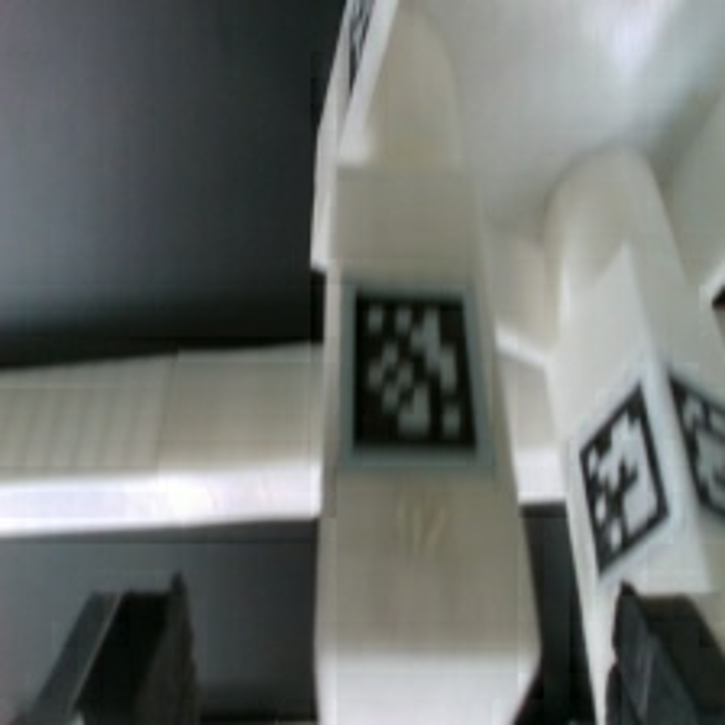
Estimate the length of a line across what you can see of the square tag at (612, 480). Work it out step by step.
True span ≈ 1.6 cm
Edges: (588, 486), (657, 471)
Span in the image = √((657 - 588)² + (486 - 471)²) = 71 px
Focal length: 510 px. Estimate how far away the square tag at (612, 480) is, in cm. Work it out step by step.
Distance from the camera = focal length · true span / span in the image = 510 · 1.6 / 71 = 11.5 cm
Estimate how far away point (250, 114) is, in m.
0.146
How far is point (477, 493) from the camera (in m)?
0.078
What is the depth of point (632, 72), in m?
0.139
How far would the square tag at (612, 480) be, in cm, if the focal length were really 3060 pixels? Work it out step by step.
Distance from the camera = focal length · true span / span in the image = 3060 · 1.6 / 71 = 69.0 cm
